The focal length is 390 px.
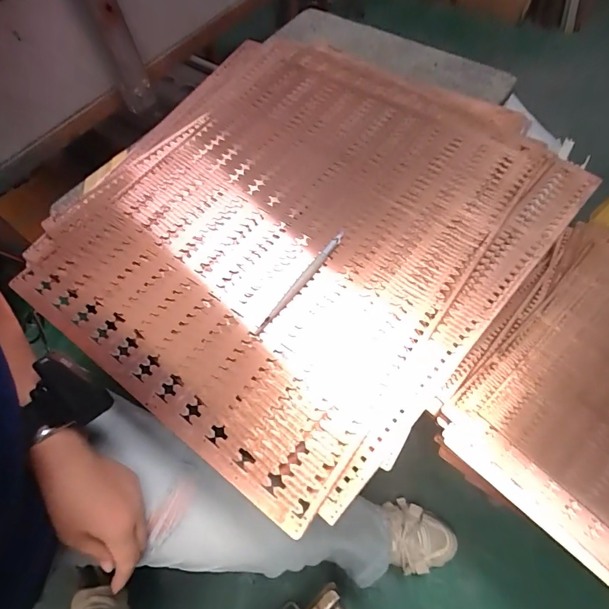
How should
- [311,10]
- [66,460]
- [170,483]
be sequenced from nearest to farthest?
1. [66,460]
2. [170,483]
3. [311,10]

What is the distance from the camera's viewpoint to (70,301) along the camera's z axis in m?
0.41

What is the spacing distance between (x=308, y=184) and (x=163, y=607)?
827mm

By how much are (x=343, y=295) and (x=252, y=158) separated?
236 mm

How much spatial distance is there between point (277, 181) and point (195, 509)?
38.1 cm

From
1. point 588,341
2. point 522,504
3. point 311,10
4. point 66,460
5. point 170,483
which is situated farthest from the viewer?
point 311,10

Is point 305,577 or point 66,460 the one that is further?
point 305,577

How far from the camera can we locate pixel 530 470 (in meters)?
0.54

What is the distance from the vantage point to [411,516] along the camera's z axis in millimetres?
733

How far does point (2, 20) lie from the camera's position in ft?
1.31

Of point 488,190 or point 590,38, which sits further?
point 590,38

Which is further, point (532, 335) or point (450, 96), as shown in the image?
point (532, 335)

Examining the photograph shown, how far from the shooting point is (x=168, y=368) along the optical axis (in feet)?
1.22

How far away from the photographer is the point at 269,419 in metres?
0.35

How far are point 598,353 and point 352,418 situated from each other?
1.658ft

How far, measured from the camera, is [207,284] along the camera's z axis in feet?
1.36

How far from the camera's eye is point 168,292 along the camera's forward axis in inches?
16.27

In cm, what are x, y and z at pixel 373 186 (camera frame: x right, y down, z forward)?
(8.4, -14.4, 47.4)

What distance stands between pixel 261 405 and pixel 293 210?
0.23 metres

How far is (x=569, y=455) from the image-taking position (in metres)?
0.55

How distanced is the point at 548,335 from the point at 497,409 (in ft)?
0.52

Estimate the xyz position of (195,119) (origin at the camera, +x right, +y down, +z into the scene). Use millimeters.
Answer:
(-150, -255, 533)

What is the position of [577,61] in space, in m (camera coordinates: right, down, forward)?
(0.736, -0.656, 1.043)
